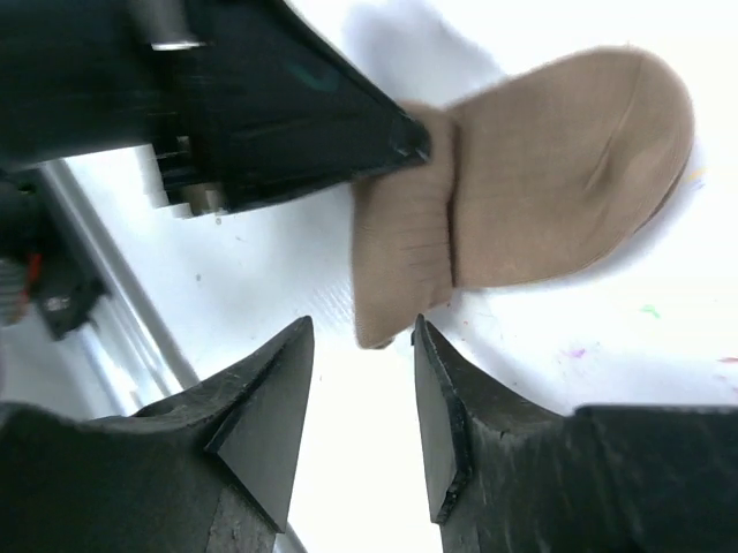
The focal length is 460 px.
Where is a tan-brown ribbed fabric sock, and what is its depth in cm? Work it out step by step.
Pixel: (567, 154)
Edges: (354, 240), (692, 114)
Size in pixels = √((692 - 354)² + (240 - 114)²) = 361 px
Actual size ≈ 12.9 cm
Distance from the camera = focal length · actual size / size in pixels = 460 · 12.9 / 361 = 16.4 cm
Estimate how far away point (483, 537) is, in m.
0.063
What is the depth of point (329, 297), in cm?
23.7
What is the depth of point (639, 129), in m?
0.157
